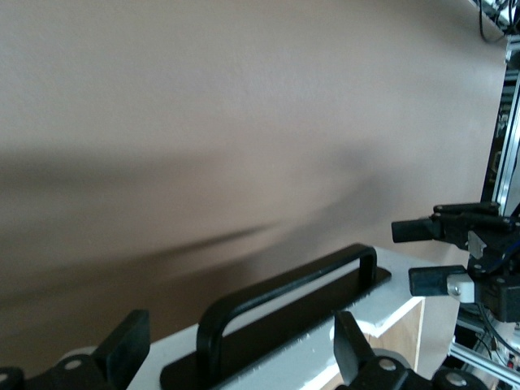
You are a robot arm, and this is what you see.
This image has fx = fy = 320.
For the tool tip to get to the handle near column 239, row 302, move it 0.003 m to the left, 0.002 m up and 0.013 m forward.
